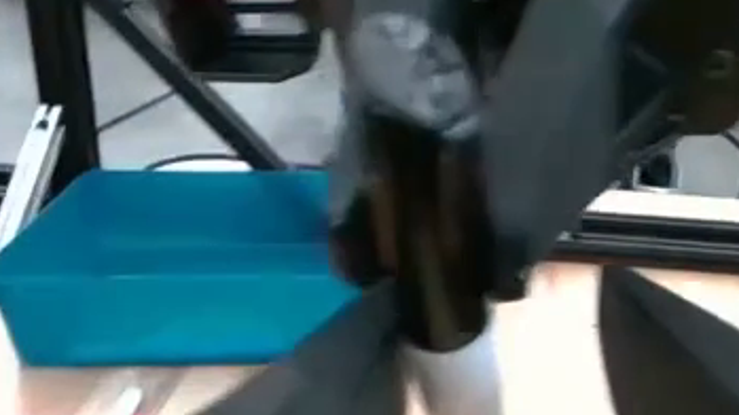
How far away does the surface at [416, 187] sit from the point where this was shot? 7.5 centimetres, roughly.
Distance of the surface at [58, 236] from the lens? 51.9 centimetres.
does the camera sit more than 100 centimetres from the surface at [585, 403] No.
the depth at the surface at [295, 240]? About 59.5 centimetres from the camera.
